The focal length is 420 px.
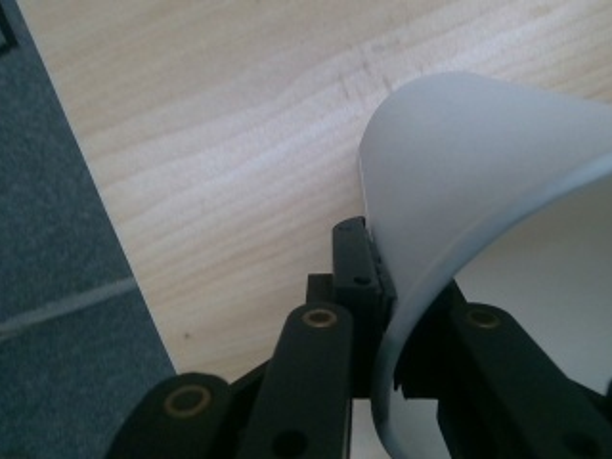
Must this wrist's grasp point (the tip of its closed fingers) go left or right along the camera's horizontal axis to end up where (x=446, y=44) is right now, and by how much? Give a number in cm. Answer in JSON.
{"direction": "right", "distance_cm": 4.7}

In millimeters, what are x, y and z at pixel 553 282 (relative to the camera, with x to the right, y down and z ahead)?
(95, 20, 153)

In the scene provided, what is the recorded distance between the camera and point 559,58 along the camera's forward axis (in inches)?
6.99

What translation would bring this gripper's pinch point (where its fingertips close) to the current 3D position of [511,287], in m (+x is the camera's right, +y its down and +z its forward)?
(0.065, 0.017, 0.049)

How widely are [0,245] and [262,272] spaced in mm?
1127

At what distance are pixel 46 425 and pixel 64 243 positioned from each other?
0.48 m

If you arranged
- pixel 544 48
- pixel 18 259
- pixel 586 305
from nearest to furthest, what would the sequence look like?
pixel 586 305, pixel 544 48, pixel 18 259

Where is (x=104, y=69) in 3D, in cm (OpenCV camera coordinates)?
(-9.5, -7.6, 20.1)

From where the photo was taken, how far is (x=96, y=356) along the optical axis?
1.06m

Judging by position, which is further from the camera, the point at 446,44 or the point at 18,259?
the point at 18,259

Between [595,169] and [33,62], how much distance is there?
4.016 feet

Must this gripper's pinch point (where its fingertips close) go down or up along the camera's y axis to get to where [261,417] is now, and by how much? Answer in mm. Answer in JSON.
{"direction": "down", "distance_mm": 18}

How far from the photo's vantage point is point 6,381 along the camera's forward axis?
1095 millimetres

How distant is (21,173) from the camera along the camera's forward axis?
3.387ft

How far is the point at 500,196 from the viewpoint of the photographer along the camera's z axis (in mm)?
65

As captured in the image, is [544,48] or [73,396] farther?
[73,396]

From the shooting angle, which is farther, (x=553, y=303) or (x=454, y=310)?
(x=553, y=303)

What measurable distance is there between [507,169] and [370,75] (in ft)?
0.43

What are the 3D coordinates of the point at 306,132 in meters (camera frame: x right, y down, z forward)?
(0.001, -0.045, 0.193)

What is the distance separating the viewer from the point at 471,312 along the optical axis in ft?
0.24

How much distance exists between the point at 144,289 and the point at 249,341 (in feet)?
0.19

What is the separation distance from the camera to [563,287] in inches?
5.91

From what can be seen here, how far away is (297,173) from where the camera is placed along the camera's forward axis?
19.5 centimetres

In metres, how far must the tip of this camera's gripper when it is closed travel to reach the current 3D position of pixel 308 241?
0.09

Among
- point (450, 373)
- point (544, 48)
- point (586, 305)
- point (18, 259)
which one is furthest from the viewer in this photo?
point (18, 259)

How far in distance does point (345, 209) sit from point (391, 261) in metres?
0.11

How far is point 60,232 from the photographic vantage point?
1.04 m
